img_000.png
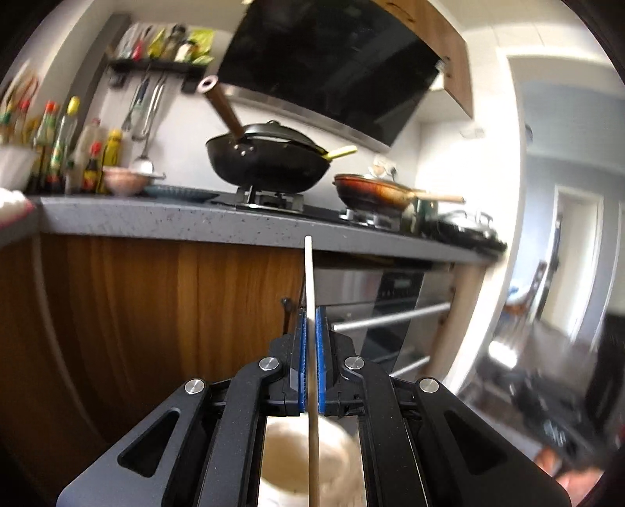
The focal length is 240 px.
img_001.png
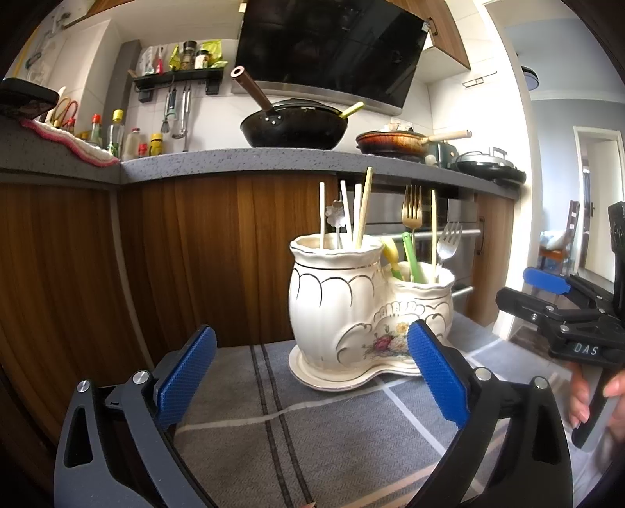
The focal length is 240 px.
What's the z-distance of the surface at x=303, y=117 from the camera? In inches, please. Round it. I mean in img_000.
I'd say 34 inches.
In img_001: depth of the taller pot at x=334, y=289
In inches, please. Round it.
Estimated at 7 inches.
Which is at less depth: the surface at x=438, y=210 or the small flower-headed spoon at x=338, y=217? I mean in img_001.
The small flower-headed spoon at x=338, y=217 sits closer.
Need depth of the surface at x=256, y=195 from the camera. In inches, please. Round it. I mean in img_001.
That's 18 inches.
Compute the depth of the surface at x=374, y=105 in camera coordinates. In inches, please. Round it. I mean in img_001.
40 inches, roughly.
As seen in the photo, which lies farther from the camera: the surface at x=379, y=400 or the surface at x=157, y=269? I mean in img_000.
the surface at x=157, y=269
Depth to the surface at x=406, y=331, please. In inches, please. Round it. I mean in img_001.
The depth is 8 inches.
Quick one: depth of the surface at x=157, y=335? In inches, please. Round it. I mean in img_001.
It's 17 inches away.
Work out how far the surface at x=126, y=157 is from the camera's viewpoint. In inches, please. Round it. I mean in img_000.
Depth: 23 inches.
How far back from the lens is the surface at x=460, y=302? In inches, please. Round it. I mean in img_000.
Roughly 34 inches.
